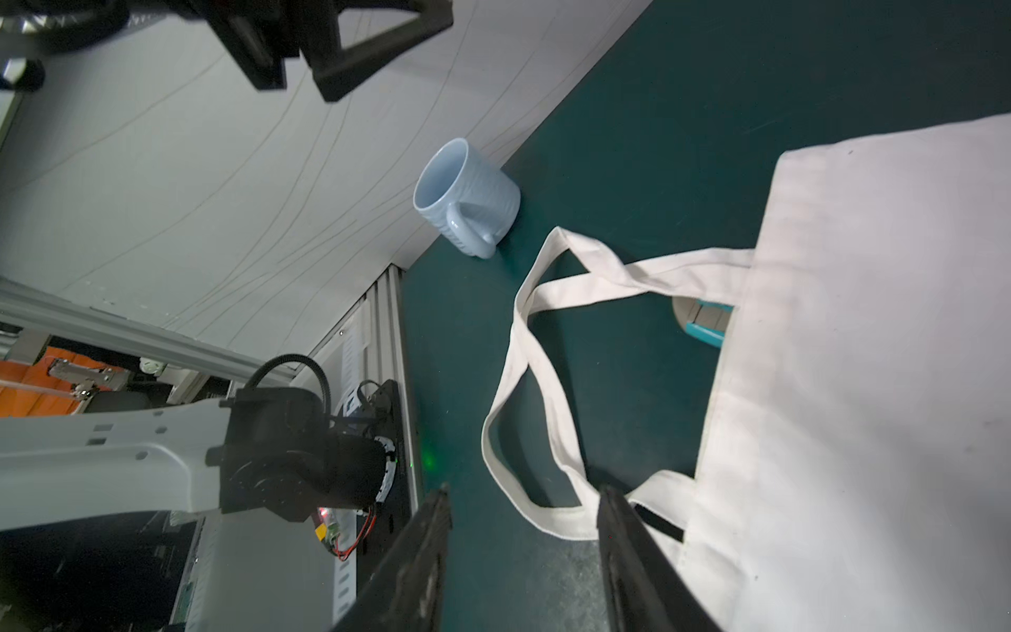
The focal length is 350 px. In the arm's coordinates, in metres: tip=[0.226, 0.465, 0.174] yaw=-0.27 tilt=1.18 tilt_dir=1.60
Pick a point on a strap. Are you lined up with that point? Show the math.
Strap: pixel (707, 275)
Where the gripper would land if it went straight down: (673, 549)
Offset right in the image ≈ 0.062 m
Offset up in the image ≈ 0.148 m
Image right, in the arm's axes = (cos(yaw), sin(yaw)) = (cos(-0.27), sin(-0.27)) = (0.964, -0.267)
Image up, in the arm's axes = (-sin(yaw), cos(yaw)) = (0.267, 0.964)
Move = offset right · image right + offset up · image up = 0.062 · (0.964, -0.267) + 0.148 · (0.267, 0.964) = (0.099, 0.126) m
New position = tip + move = (0.226, 0.465) + (0.099, 0.126) = (0.325, 0.591) m
Length of the move = √(0.099² + 0.126²) = 0.160 m
Lined up (within 0.02 m)? 0.160 ≥ 0.02, so no
